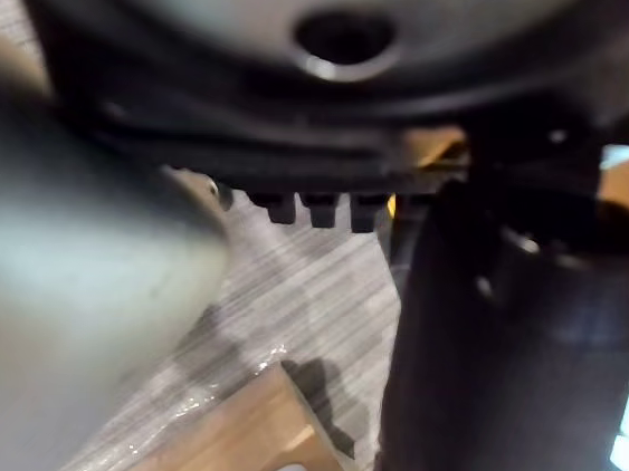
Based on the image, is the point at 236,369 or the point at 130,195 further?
the point at 236,369

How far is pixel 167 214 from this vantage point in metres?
0.07

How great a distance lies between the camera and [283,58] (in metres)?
0.05

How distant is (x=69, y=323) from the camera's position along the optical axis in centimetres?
5.8

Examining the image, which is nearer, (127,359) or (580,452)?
(580,452)

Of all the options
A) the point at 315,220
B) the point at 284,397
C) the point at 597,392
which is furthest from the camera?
the point at 284,397

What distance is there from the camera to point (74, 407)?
0.07m

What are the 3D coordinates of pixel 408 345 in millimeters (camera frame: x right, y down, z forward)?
(18, 21, 62)

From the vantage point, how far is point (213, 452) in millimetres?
625

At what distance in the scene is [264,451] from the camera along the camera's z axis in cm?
58.0

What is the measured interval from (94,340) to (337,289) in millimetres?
770

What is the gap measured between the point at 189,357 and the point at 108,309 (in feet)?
2.46

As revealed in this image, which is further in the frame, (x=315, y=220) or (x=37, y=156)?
(x=315, y=220)

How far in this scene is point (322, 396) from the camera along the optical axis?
0.83 meters

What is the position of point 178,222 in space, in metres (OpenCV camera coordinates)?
(-0.029, -0.003, 0.075)

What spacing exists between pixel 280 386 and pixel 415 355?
0.69 meters

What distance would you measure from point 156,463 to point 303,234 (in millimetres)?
533

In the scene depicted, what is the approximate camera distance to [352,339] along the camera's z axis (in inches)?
33.62

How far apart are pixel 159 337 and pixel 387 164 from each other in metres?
0.07

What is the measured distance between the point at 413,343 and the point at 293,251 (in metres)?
0.70

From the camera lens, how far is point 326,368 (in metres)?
0.83

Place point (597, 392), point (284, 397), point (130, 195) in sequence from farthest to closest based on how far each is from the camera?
point (284, 397) > point (130, 195) > point (597, 392)

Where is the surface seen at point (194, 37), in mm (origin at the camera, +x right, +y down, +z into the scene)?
(-16, -26, 46)
